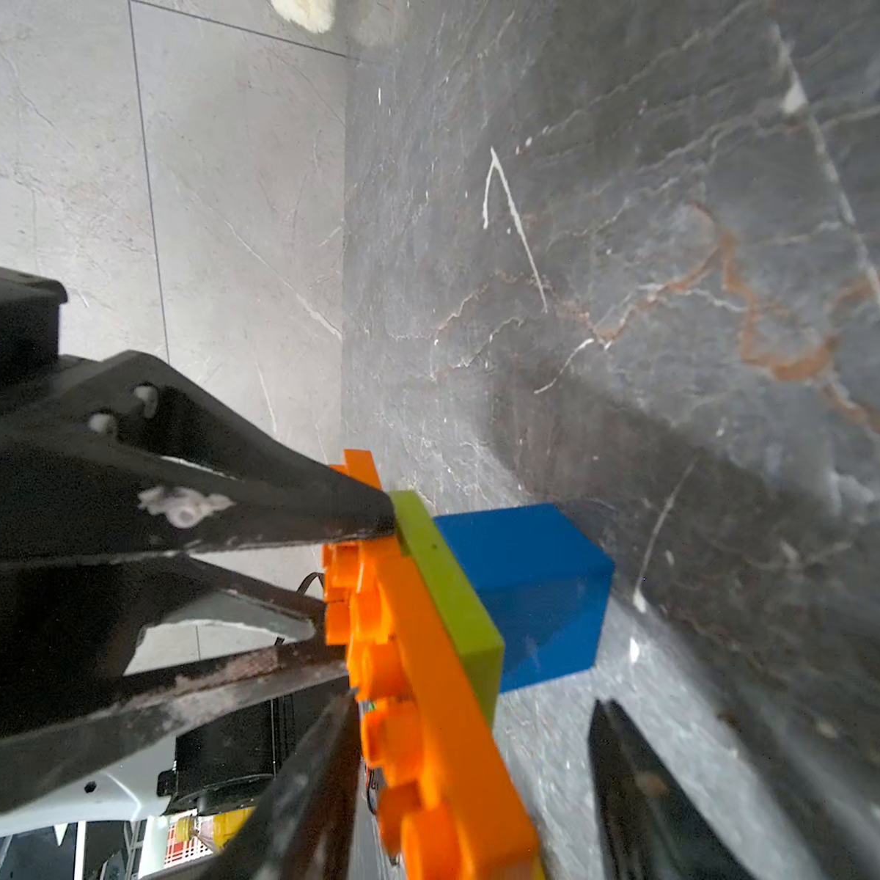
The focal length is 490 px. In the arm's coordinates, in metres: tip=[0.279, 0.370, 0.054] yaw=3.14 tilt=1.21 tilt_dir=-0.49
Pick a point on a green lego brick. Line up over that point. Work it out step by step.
Green lego brick: at (469, 625)
Spot straight below the gripper: (662, 679)
Gap right in the picture ≈ -0.006 m
Gap up in the picture ≈ 0.016 m
Picture right, in the arm's axes = (cos(yaw), sin(yaw)) = (cos(3.14), sin(3.14)) = (-1.000, 0.002)
Picture up, in the arm's axes = (-sin(yaw), cos(yaw)) = (-0.002, -1.000)
Move = gap right · picture right + gap up · picture up = -0.006 · (-1.000, 0.002) + 0.016 · (-0.002, -1.000) = (0.006, -0.016) m
Target = tip + move = (0.279, 0.370) + (0.006, -0.016) = (0.285, 0.354) m
Length of the move = √(0.006² + (-0.016)²) = 0.017 m
Lined up before moving (within 0.02 m)? 0.017 < 0.02, so yes
